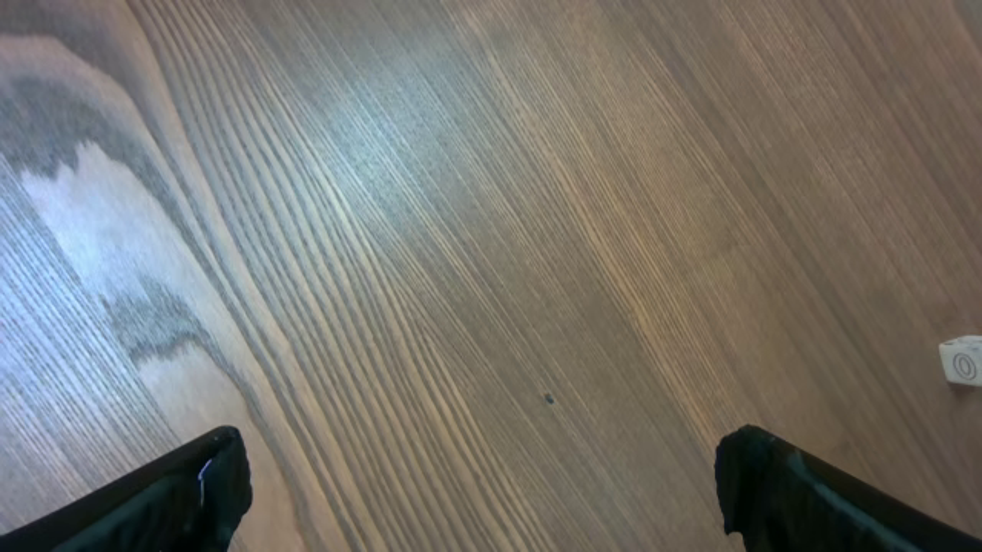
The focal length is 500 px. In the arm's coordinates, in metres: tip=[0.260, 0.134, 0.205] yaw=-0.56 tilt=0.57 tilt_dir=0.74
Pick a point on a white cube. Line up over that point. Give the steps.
White cube: at (959, 350)
Going straight down, the gripper lands at: (428, 361)
Error right in the picture ~ 0.388 m
Error up in the picture ~ 0.008 m
Picture right, in the arm's axes = (cos(yaw), sin(yaw)) = (cos(-0.56), sin(-0.56)) = (0.847, -0.531)
Picture up, in the arm's axes = (-sin(yaw), cos(yaw)) = (0.531, 0.847)
Move = error right * picture right + error up * picture up = 0.388 * (0.847, -0.531) + 0.008 * (0.531, 0.847) = (0.333, -0.199) m
Goal = tip + move = (0.260, 0.134) + (0.333, -0.199) = (0.593, -0.065) m
Length of the move = sqrt(0.333**2 + (-0.199)**2) = 0.388 m
Lined up before the move (within 0.02 m)? 0.388 >= 0.02, so no
